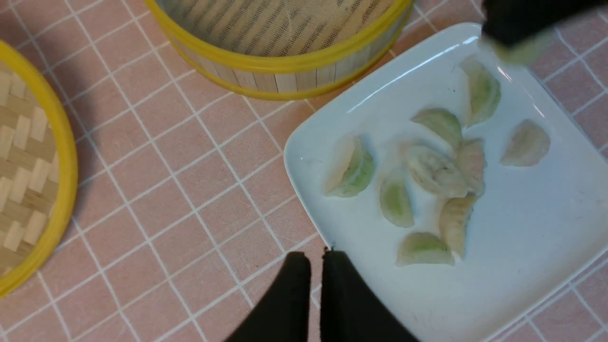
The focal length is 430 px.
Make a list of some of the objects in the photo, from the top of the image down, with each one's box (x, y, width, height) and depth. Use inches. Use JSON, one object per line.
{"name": "bamboo steamer basket", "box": [145, 0, 268, 101], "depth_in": 15.4}
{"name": "white square plate", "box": [285, 24, 323, 318], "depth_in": 14.6}
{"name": "bamboo steamer basket", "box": [0, 40, 77, 258], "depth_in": 14.8}

